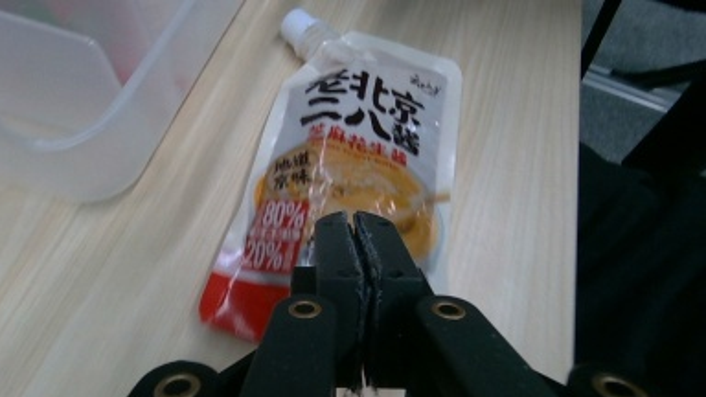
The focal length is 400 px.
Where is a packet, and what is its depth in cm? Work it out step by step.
Position in the image: (357, 144)
Edge pixels: (253, 168), (447, 225)
Size in pixels = √((447 - 253)² + (225 - 168)²) = 202 px
True size ≈ 8.8 cm
Depth = focal length · true size / size in pixels = 400 · 8.8 / 202 = 17.4 cm
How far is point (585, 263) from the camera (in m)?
0.25
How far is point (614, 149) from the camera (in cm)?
106.2
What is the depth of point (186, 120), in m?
0.19
